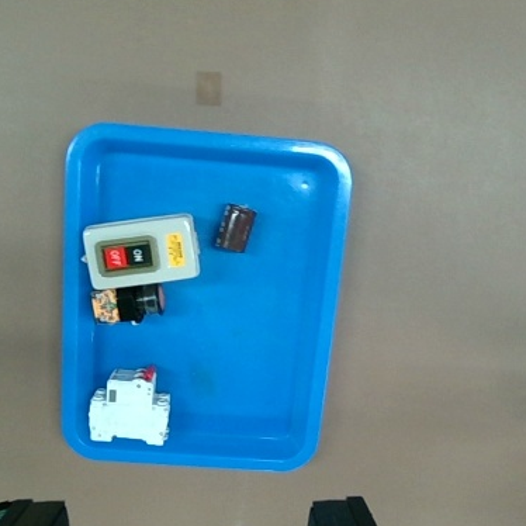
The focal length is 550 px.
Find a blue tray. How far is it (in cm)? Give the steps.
Pixel: (239, 345)
Opposite edges: (184, 465), (212, 133)
Size in the image = √((212 - 184)² + (465 - 133)²) = 333 px
True size ≈ 33.0 cm
Distance from the camera = focal length × true size / size in the image = 550 × 33.0 / 333 = 54.5 cm
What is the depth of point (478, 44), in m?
0.502
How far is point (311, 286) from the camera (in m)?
0.548
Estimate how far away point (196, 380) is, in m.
0.578
